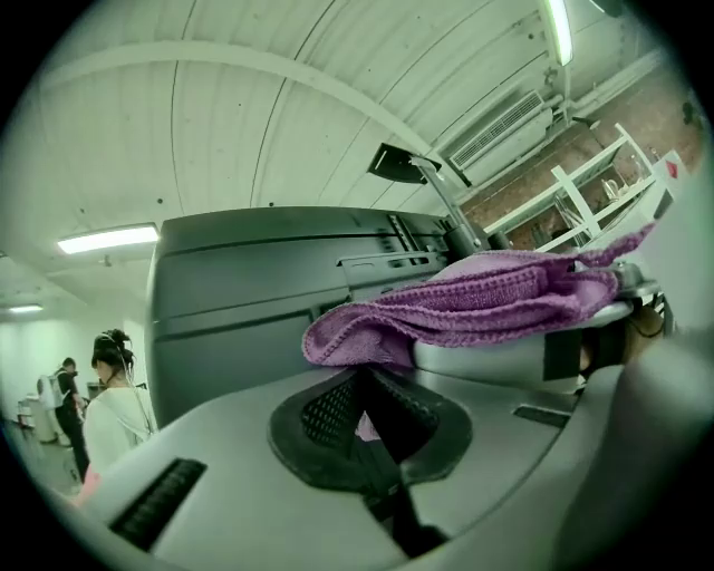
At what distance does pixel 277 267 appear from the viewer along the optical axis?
254 millimetres

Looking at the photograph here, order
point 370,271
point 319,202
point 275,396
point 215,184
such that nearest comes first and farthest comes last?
point 275,396 → point 370,271 → point 215,184 → point 319,202

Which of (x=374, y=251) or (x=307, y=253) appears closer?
(x=307, y=253)

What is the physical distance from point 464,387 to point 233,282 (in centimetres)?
28.6

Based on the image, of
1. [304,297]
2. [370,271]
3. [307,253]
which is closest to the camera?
[370,271]

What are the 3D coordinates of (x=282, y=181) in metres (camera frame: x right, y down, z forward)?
(-0.737, -0.986, 1.417)

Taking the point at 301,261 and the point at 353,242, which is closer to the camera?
the point at 301,261

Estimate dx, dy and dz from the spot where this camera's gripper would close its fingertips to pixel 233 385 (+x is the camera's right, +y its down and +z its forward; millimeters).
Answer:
(-164, 75, 53)

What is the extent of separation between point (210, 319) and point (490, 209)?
2.794 meters

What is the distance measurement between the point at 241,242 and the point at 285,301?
13.6 centimetres

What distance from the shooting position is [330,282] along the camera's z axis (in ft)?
0.898

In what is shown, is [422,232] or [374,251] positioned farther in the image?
[422,232]

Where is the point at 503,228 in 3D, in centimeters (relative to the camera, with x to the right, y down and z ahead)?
(169.7, -63.6, 156.5)

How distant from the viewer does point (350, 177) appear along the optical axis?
1657 mm

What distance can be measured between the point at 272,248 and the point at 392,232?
0.265m

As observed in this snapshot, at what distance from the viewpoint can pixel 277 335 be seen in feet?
0.690

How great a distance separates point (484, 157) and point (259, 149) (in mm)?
2239

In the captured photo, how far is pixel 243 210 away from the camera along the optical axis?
0.299m

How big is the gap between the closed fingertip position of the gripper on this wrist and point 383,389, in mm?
28

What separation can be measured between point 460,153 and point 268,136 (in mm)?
1836

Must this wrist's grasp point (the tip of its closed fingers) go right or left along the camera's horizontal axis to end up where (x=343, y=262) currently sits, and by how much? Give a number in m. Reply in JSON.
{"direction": "left", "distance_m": 0.026}

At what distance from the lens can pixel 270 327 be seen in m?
0.212

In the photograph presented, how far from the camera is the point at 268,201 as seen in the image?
1.571 meters

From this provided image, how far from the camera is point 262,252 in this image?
0.843 feet

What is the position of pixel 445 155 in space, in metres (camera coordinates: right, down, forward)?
(1.000, -1.460, 1.541)

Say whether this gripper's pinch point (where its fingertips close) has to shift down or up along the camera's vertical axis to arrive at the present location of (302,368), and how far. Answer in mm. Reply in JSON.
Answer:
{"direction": "down", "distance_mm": 61}

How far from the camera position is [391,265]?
22.2 centimetres
